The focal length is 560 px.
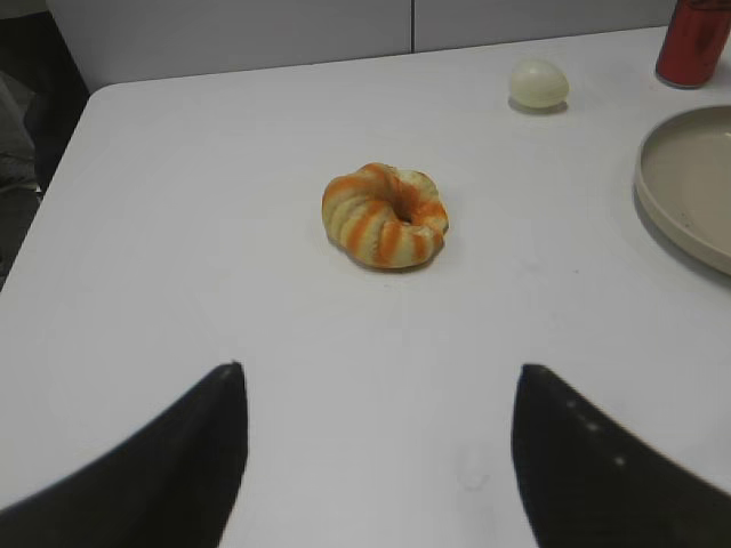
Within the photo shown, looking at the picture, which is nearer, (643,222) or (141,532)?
(141,532)

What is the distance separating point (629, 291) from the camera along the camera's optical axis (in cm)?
38.9

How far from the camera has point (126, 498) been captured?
0.233ft

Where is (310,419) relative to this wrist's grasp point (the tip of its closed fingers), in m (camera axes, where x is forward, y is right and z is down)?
(0.223, -0.037, 0.065)

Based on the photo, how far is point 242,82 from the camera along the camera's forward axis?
0.632 metres

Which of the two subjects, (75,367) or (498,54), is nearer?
(75,367)

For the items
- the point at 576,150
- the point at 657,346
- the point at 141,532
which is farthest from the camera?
the point at 576,150

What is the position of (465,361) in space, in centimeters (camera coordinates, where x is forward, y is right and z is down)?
(36.0, 6.4, 6.8)

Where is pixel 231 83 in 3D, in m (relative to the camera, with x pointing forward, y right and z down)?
(0.632, -0.150, -0.192)

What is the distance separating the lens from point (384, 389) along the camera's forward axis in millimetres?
351

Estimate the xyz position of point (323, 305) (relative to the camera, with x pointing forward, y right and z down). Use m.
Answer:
(0.405, -0.030, 0.036)

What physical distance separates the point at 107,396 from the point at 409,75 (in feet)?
1.420

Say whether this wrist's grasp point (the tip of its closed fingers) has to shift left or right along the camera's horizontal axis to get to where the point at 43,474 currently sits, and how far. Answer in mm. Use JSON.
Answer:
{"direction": "left", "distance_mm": 191}

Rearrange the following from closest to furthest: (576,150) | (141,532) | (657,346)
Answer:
(141,532), (657,346), (576,150)

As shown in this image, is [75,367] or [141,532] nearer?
[141,532]

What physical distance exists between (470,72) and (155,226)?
0.360 metres

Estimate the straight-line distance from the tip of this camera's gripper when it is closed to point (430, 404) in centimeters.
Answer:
23.2

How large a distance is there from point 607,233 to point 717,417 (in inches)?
5.99

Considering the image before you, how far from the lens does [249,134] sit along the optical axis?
0.560 metres

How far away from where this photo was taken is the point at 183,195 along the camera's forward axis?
505 millimetres

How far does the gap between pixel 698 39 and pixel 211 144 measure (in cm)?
46.9

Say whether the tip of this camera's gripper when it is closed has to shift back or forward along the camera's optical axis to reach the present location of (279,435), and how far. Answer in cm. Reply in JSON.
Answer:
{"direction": "forward", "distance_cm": 21.7}

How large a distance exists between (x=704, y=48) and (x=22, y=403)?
632 millimetres

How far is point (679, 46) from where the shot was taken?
53.8 centimetres

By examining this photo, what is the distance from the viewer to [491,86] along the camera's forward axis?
582 millimetres

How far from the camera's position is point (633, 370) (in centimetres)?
34.9

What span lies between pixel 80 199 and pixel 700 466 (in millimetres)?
511
